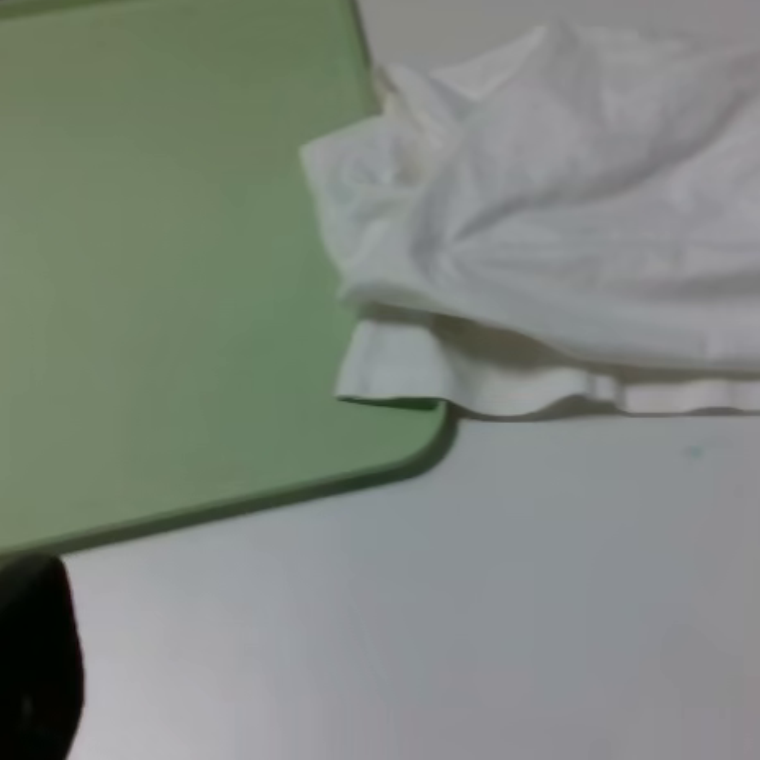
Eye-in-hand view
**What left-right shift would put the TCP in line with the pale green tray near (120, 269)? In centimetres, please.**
16.4cm left

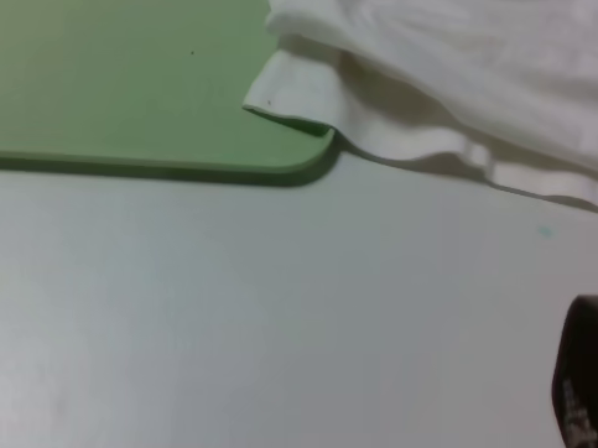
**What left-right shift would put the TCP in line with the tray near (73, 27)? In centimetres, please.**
9.3cm left

